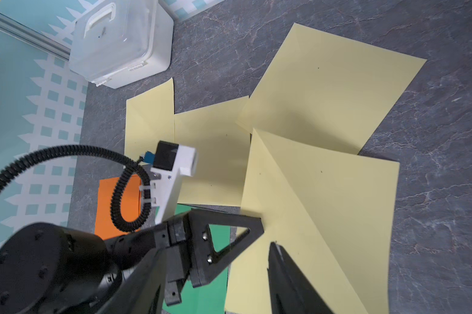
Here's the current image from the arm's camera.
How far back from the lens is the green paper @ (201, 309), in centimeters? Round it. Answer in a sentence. The distance between the lens and the green paper @ (201, 309) is 37 centimeters.
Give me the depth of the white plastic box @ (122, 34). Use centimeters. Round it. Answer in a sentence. Along the camera's viewing axis, the white plastic box @ (122, 34) is 42 centimeters out.
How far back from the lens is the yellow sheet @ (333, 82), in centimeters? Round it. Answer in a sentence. The yellow sheet @ (333, 82) is at a depth of 31 centimeters.
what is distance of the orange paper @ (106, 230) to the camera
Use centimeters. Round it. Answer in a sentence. Measured from the camera, the orange paper @ (106, 230) is 56 centimeters away.
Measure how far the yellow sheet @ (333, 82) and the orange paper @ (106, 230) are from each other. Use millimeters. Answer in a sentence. A string stretched from the yellow sheet @ (333, 82) to the orange paper @ (106, 230) would measure 619 millimeters.
